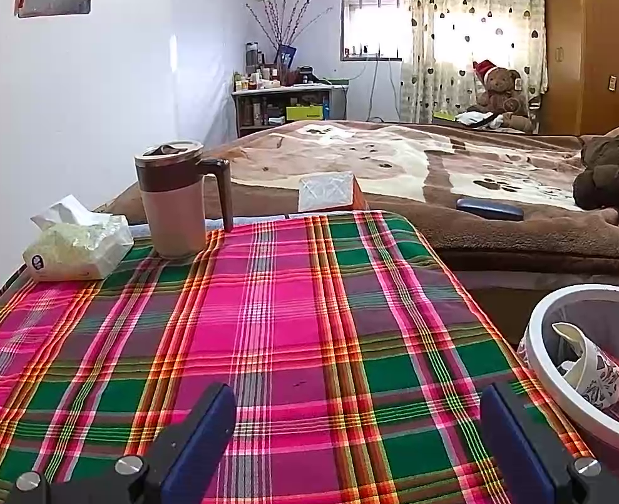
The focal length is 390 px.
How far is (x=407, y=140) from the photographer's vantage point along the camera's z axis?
1.442 m

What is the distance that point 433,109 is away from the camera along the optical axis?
2502mm

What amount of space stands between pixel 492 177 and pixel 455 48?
179.7 cm

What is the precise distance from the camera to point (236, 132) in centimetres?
261.0

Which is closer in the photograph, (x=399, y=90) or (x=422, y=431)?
(x=422, y=431)

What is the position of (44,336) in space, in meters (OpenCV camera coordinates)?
(-0.278, 0.078, 0.324)

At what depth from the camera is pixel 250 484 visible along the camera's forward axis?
188mm

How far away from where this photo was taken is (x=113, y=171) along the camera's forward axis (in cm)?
156.2

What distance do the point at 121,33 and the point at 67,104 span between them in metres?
0.458

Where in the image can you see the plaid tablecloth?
[267,353]

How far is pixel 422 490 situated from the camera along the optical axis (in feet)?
0.573

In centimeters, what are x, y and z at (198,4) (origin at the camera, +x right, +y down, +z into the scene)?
(-70.0, -147.4, 189.8)

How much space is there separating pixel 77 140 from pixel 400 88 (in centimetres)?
213.2

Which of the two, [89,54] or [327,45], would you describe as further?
[327,45]

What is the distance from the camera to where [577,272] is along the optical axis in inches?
22.65

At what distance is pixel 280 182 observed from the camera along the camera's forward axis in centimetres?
93.2

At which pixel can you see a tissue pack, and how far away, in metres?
(77, 242), 0.411 metres

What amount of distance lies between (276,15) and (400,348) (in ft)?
9.713

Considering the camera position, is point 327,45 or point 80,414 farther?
point 327,45
